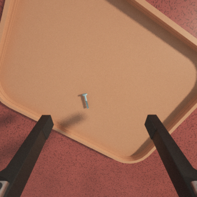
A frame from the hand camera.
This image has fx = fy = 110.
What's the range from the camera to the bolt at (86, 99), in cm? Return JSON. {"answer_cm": 16.2}
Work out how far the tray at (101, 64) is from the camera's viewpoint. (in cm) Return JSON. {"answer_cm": 15.0}
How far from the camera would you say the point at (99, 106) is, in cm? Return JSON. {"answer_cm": 17.0}
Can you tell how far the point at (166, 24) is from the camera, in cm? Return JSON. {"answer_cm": 12.3}
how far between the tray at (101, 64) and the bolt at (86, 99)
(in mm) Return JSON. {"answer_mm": 55}
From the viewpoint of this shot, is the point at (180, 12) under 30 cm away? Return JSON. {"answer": true}
